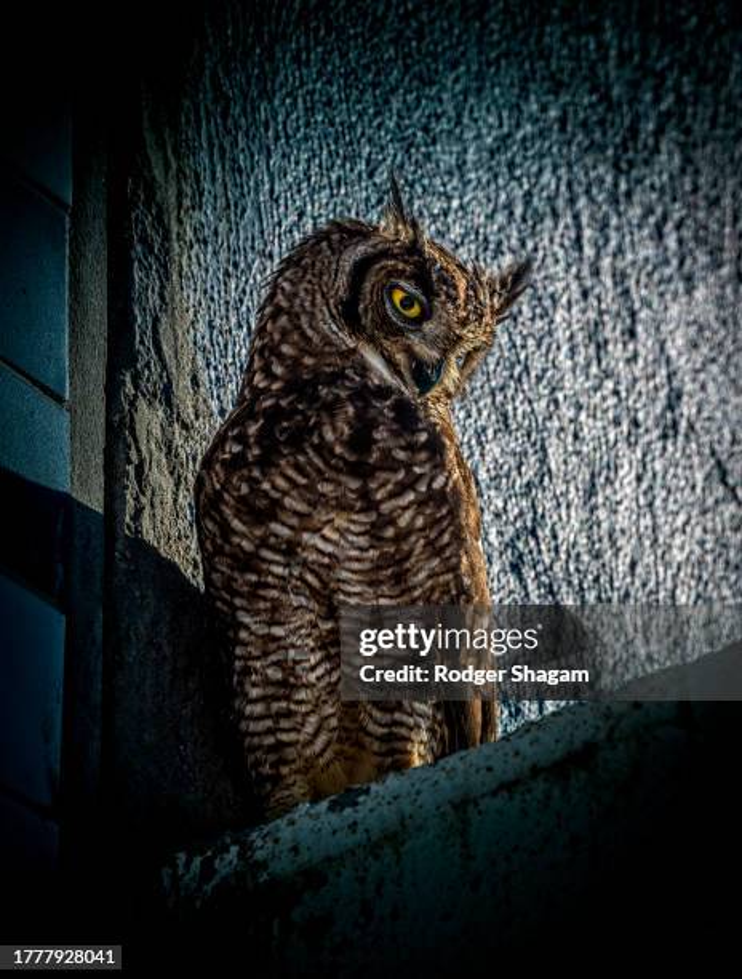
What would you say the width of the owl near (x=349, y=498) is? A rough figure will do.
18 centimeters

the depth at the owl near (x=349, y=498)? A rough figure will do.
111 centimeters

